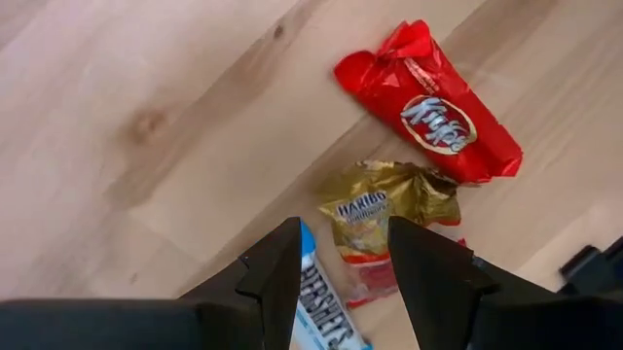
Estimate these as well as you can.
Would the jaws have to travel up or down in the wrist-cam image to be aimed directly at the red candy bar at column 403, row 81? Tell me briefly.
Looks like up.

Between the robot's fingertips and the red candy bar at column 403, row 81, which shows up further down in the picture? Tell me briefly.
In the picture, the robot's fingertips appear further down.

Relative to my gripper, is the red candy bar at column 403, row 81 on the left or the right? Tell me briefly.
Right, I think.

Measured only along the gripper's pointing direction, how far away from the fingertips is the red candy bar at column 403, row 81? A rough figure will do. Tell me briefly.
Estimated 30 mm.

